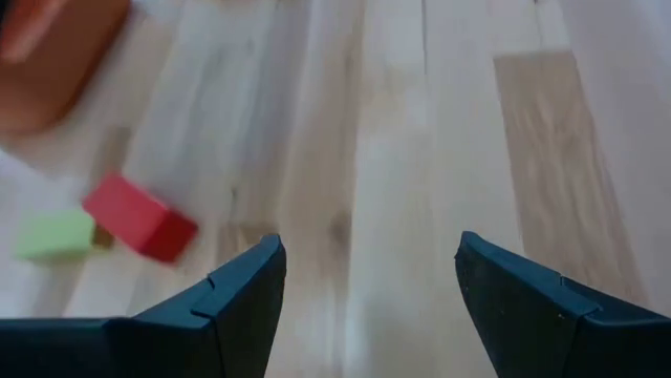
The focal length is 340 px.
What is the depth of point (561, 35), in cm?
22.0
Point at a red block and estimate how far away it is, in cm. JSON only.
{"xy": [157, 231], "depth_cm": 18.9}
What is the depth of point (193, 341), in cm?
5.1
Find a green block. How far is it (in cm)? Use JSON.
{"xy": [57, 234], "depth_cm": 22.1}
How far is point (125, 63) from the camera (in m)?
0.308
